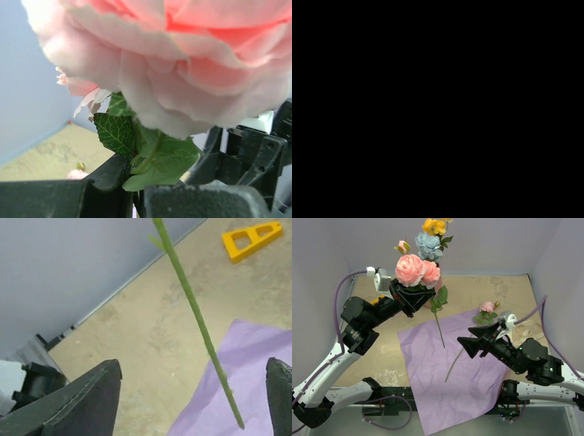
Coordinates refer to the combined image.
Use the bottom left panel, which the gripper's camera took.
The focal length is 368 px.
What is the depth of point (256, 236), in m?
0.782
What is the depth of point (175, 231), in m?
0.945
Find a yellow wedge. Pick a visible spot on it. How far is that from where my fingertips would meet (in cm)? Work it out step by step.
Where the fingertips would meet: at (189, 388), depth ≈ 14.8 cm
Yellow wedge: at (251, 239), depth ≈ 77.8 cm
Ahead = object depth − fingertip depth = 77.8 − 14.8 = 63.0 cm
Right of the fingertips ≈ 12.3 cm
Down from the fingertips ≈ -20.5 cm
Total distance = √(ahead² + right² + down²) = √(63.0² + 12.3² + (-20.5)²) = 67.4 cm
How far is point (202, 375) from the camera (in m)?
0.611
